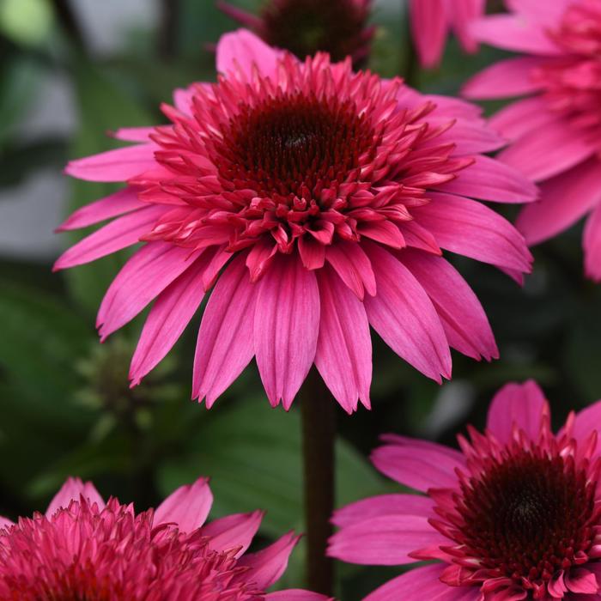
Compare the depth of the red-tinged center florets @ column 295, row 162 and the spot at pixel column 391, row 373; which is closer to the camera?
A. the spot at pixel column 391, row 373
B. the red-tinged center florets @ column 295, row 162
Answer:
B
Could you estimate how far the echinacea flower @ column 302, row 223 is from the camera?
A. 5.7 inches
B. 11.9 inches
C. 24.9 inches
Answer:
B
What's the depth to the inner pollen florets @ column 294, row 146?
A. 2.7 inches
B. 12.1 inches
C. 5.7 inches
Answer:
B
